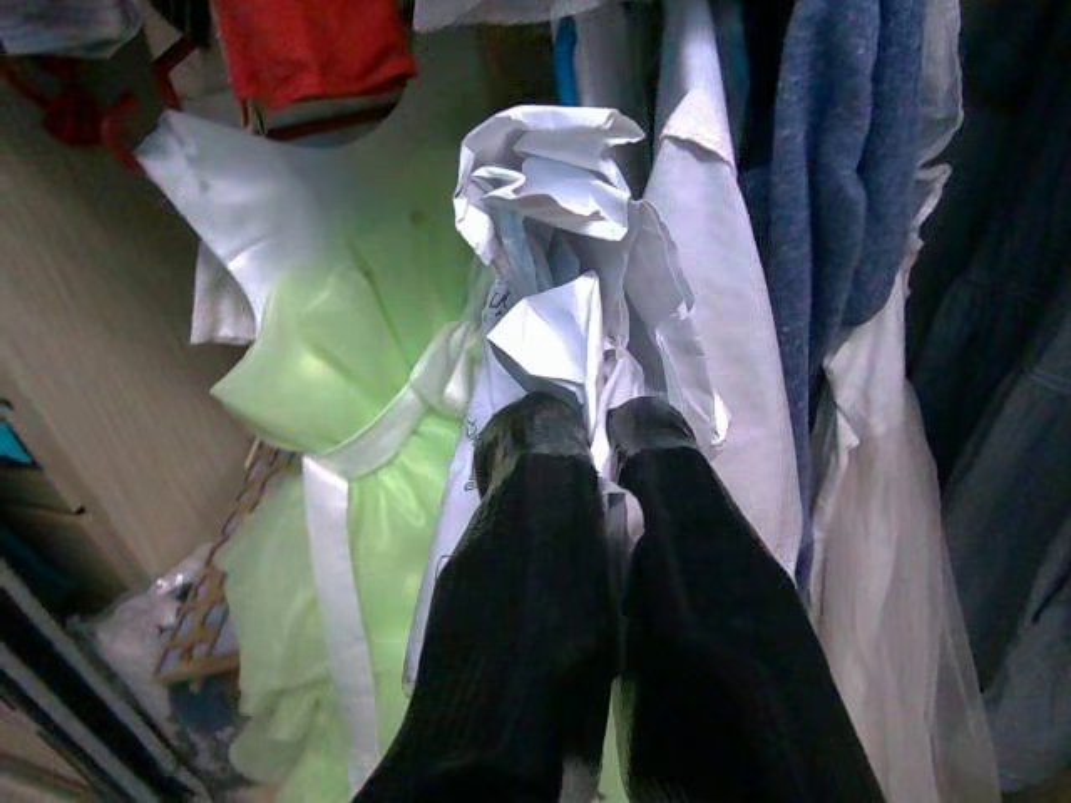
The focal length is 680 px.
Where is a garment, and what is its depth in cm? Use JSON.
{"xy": [295, 51], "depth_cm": 23.6}
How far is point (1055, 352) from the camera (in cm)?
39.5
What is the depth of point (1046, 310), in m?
0.406
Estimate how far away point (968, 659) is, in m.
0.431
